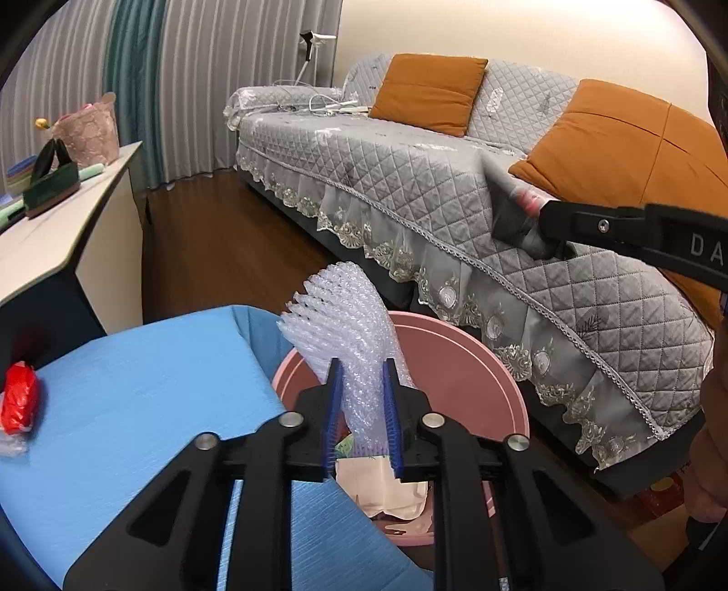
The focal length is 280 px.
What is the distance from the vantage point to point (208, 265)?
2.730ft

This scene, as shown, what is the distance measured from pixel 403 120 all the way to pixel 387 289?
83.2 centimetres

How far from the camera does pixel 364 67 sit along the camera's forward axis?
4.189 feet

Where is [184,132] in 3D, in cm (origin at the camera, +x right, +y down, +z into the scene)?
(-122.6, -111.9, 137.2)

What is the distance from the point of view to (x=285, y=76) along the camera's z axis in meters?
1.55

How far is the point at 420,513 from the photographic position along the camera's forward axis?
289 millimetres

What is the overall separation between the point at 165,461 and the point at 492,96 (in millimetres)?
1337

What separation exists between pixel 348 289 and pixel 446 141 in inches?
31.03

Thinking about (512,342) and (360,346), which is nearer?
(360,346)

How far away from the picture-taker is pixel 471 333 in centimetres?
53.0

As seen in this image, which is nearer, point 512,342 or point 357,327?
point 357,327

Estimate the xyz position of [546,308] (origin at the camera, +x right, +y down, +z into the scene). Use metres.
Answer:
(0.278, 0.018, 0.363)

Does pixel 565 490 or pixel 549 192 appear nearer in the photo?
pixel 565 490

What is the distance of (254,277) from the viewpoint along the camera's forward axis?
0.81 m

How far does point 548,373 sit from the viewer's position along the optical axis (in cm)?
38.3

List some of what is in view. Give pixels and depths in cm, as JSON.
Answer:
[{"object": "pink bin", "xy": [478, 346], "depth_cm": 30.1}, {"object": "wrapper", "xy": [514, 223], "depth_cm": 11.3}, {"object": "blue-covered table", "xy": [137, 387], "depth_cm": 16.7}]

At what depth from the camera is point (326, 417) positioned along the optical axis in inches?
3.14

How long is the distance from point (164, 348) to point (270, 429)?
204 mm
